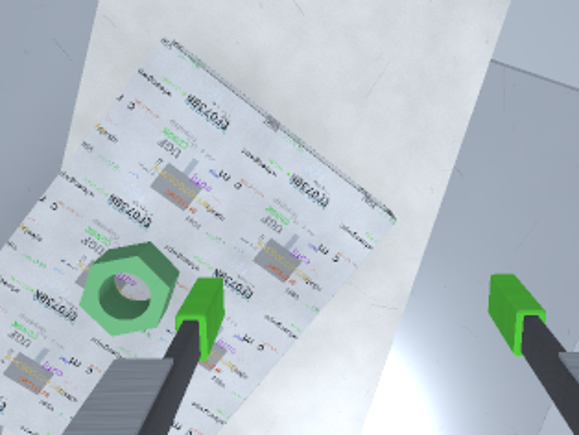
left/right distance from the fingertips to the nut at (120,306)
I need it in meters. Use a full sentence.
In the left-right direction, the nut at (120,306) is displaced from the claw by 0.117 meters left.

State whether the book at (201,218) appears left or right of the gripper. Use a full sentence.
Measured against the claw, the book at (201,218) lies left.

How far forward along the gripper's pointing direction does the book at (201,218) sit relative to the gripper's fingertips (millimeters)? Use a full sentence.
To be level with the book at (201,218), the gripper must still advance 89 millimeters.

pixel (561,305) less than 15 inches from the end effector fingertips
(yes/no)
yes

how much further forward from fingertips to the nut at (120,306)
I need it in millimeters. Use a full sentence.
Along the tool axis, the nut at (120,306) sits beyond the tool tip by 77 millimeters.

